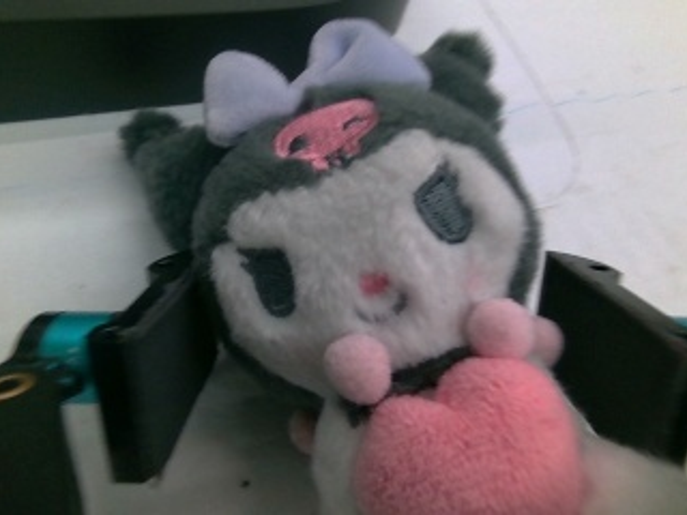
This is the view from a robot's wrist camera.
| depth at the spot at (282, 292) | 0.075 m |
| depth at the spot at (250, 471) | 0.098 m |
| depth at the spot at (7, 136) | 0.117 m |
